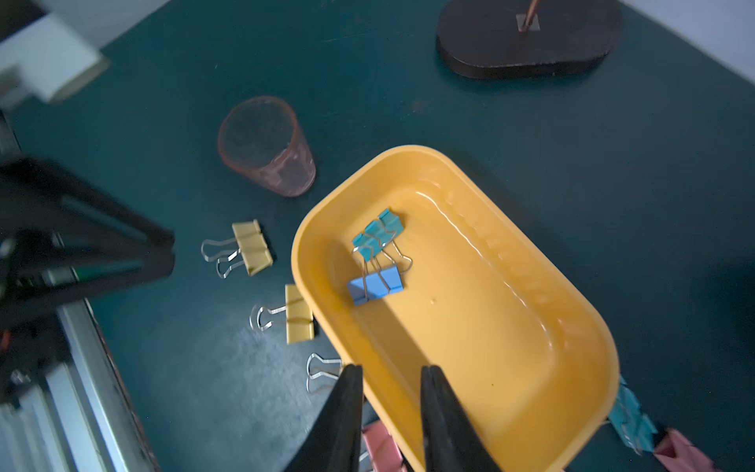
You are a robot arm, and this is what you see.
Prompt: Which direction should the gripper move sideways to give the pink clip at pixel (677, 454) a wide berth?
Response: left

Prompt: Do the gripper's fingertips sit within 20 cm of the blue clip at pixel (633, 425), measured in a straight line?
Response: no

